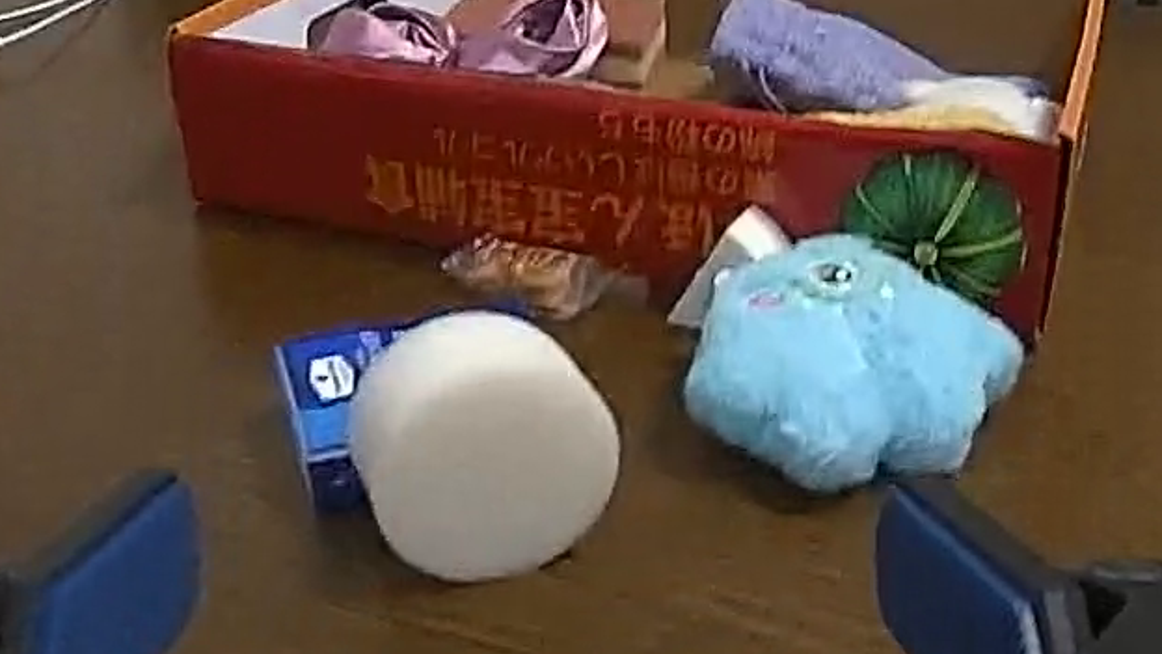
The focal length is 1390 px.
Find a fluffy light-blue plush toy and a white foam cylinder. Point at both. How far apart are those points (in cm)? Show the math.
Fluffy light-blue plush toy: at (842, 369), depth ≈ 35.6 cm
White foam cylinder: at (481, 444), depth ≈ 31.4 cm
Gap in the image plane ≈ 9.3 cm
Depth gap = 35.6 − 31.4 = 4.2 cm
Total distance = √(gap in the image plane² + depth gap²) = √(9.3² + 4.2²) = 10.2 cm
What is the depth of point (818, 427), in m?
0.345
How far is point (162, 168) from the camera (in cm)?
57.9
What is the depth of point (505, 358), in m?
0.316
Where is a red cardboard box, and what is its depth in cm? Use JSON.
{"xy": [440, 159], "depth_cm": 47.7}
